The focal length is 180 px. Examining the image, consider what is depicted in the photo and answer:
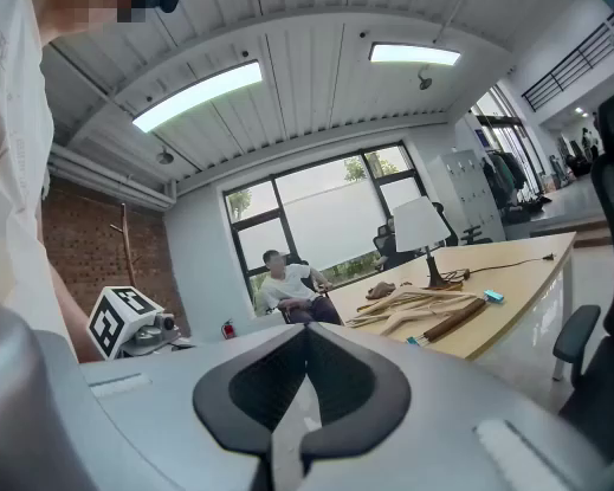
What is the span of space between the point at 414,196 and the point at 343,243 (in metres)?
1.580

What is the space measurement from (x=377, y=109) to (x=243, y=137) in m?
2.135

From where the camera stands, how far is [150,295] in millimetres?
1954

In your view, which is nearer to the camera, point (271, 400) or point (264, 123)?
point (271, 400)

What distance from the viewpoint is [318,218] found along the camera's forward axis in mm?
2885

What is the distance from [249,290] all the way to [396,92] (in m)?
3.838

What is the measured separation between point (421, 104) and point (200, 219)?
167.88 inches

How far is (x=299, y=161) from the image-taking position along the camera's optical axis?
2752 mm

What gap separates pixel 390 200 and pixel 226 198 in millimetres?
2876

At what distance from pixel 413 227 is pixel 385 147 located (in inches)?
123.99

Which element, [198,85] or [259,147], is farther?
[259,147]

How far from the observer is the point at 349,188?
9.545 feet

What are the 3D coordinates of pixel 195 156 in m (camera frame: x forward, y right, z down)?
(2.177, -1.626, -1.276)

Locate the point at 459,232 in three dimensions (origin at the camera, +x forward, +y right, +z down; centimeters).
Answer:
(227.2, 237.2, -17.5)

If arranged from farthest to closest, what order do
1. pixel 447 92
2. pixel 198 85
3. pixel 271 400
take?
pixel 447 92 > pixel 198 85 > pixel 271 400

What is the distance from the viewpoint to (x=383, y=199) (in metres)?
2.833

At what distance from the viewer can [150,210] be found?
91.88 inches

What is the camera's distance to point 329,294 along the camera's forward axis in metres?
1.173

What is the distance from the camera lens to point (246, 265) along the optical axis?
2.864 metres

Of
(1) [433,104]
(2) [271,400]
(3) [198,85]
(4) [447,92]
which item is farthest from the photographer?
(1) [433,104]

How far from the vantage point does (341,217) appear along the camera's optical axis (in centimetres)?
288.2

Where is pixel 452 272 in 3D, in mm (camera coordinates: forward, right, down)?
(645, 628, 125)

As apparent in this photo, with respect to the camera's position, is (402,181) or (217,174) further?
(402,181)
